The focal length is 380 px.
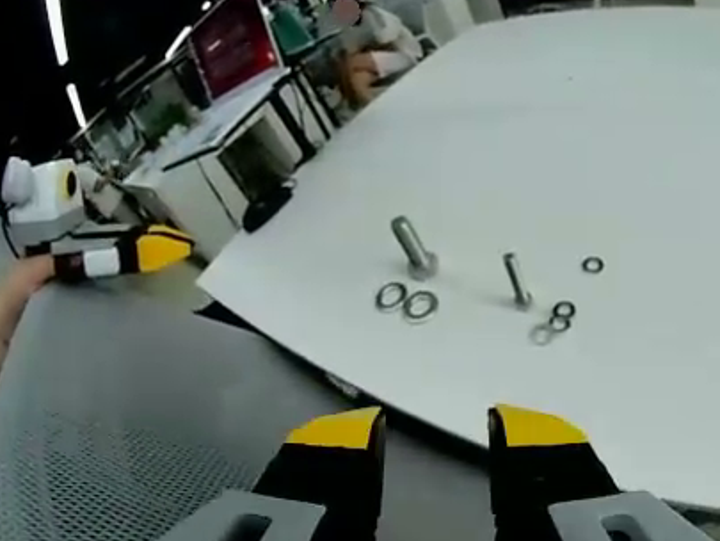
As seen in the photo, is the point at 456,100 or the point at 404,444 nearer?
the point at 404,444

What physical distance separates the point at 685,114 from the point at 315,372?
574 mm

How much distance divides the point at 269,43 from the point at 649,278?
2.642ft

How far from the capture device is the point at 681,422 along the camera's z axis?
16.5cm

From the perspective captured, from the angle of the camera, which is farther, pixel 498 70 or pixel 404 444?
pixel 498 70

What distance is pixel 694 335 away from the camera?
193 mm

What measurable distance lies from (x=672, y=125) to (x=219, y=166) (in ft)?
7.861

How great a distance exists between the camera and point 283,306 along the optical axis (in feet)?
1.535

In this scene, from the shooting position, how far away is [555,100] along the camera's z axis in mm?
494

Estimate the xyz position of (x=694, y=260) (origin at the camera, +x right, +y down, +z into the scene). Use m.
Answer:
(0.278, -0.003, 0.226)

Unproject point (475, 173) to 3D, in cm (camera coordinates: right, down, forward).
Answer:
(14.8, -12.5, 45.9)

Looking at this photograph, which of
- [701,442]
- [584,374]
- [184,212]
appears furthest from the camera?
[184,212]

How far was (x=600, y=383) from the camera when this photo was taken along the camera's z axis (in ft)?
0.720

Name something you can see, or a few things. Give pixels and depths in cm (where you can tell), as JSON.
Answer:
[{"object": "thick threaded stud", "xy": [411, 246], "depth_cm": 35.6}, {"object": "thinner bolt", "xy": [518, 282], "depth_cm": 28.6}, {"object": "grey mesh chair seat", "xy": [127, 438]}]

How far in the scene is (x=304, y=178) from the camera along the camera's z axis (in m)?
0.720

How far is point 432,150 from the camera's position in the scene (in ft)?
1.820

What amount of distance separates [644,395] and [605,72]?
576mm

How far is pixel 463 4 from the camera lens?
3.061 metres
